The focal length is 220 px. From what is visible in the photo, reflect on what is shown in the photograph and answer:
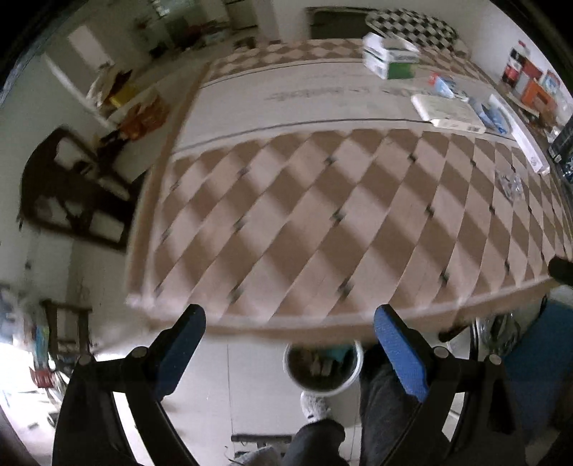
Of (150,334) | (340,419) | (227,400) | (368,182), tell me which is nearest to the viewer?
(368,182)

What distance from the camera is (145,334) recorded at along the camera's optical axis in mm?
970

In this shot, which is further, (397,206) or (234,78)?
(234,78)

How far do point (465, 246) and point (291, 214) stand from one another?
22.7 centimetres

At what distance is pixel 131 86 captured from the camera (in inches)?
84.14

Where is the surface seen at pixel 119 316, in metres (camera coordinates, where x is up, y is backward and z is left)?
(-0.464, -1.028, 1.072)

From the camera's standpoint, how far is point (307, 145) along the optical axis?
0.956ft

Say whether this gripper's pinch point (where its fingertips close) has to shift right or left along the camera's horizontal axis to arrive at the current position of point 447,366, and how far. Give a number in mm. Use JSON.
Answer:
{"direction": "right", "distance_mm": 63}

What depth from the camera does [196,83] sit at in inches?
17.28

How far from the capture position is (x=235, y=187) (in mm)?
283

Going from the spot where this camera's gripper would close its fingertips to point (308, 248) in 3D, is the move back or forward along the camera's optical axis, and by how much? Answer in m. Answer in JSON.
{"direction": "forward", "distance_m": 0.109}

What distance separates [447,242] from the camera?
0.706ft

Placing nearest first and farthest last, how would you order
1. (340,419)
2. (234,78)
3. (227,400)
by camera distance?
(234,78)
(340,419)
(227,400)

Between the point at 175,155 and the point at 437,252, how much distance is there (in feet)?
1.41

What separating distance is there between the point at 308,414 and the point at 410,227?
33.56 inches

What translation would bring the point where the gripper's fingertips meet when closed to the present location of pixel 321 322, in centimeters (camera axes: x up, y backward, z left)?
(-4.9, -9.0, -3.5)

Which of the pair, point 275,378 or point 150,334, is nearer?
point 275,378

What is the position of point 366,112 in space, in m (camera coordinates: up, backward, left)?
(0.221, -0.305, -0.132)

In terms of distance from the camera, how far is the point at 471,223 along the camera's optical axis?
216 mm

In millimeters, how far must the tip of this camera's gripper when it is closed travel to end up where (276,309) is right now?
101

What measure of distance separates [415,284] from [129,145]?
2.46 m

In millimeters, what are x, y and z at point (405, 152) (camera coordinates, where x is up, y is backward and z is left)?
(132, -266, -170)

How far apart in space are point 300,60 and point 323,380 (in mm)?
989

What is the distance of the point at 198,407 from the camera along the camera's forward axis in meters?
0.81

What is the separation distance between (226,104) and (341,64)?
0.945 feet

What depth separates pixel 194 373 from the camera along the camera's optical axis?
87.4 centimetres
